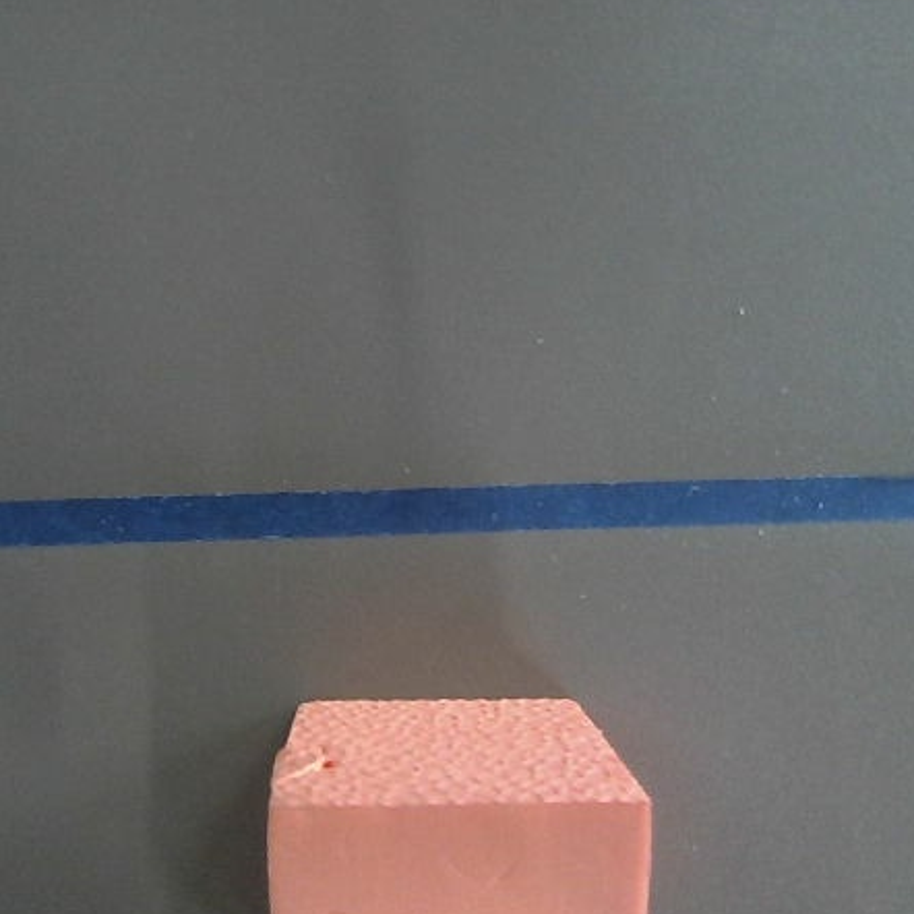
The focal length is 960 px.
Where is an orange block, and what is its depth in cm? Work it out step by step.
Position in the image: (443, 830)
Edge pixels: (269, 829), (650, 829)
Span in pixels = 650 - 269 = 381 px
Actual span ~ 6.0 cm
Depth = focal length * actual span / span in pixels = 960 * 6.0 / 381 = 15.1 cm
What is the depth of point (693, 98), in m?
0.206
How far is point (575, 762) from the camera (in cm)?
16.9
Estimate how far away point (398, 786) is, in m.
0.158
